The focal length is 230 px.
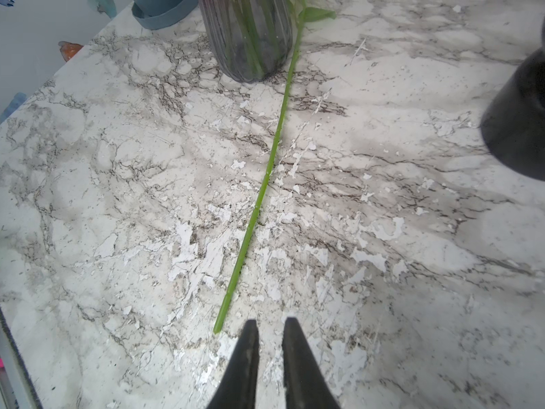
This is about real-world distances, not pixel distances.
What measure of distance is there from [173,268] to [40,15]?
0.572 meters

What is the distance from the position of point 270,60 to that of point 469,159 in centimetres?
22.5

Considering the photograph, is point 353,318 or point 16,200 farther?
point 16,200

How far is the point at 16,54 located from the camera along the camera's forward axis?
0.421m

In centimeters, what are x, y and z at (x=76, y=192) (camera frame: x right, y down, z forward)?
(-25.8, -1.5, 29.0)

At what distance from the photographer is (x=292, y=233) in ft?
0.689

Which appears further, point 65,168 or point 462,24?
point 65,168

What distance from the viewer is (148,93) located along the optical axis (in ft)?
1.115

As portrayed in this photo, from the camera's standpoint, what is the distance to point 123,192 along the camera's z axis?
273 millimetres

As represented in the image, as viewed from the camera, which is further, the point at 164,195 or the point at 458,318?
the point at 164,195

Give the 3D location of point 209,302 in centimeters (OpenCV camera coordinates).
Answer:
(-5.6, 8.1, 20.2)

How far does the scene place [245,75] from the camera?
0.281 m

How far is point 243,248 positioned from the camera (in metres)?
0.205

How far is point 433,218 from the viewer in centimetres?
19.1

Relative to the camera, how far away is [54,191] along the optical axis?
0.985ft

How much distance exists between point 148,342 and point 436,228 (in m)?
0.260

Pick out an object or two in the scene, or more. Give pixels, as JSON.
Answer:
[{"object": "ribbed smoky-grey glass vase", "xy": [246, 38]}]

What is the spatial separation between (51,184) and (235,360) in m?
0.387
